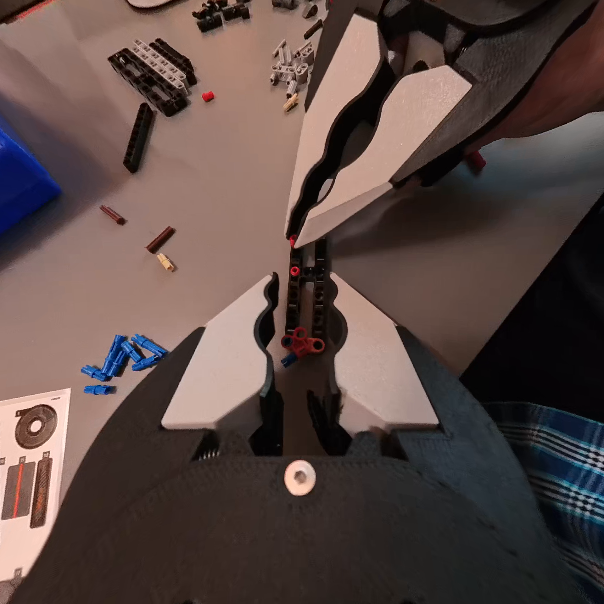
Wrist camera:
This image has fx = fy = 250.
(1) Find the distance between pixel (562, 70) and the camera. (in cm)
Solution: 11 cm.
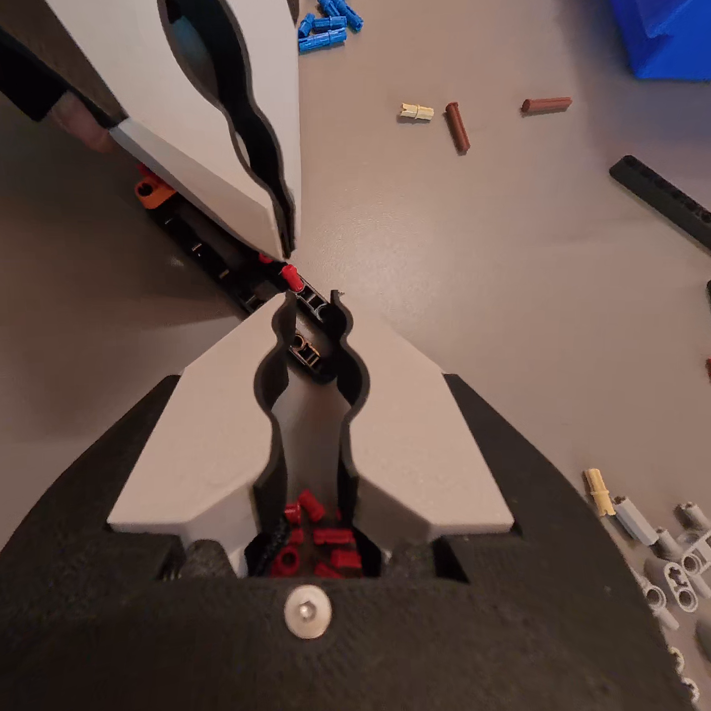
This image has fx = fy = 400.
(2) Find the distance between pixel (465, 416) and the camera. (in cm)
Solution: 9 cm.
